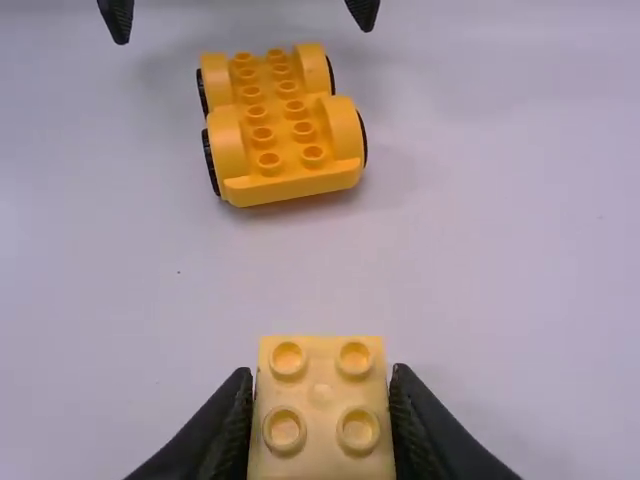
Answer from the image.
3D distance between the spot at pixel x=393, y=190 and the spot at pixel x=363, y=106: 0.06 metres
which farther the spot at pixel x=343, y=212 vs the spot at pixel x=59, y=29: The spot at pixel x=59, y=29
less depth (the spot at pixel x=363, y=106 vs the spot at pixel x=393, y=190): The spot at pixel x=393, y=190
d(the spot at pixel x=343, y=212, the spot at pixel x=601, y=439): 0.11 metres
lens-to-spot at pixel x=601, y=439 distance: 0.10 metres
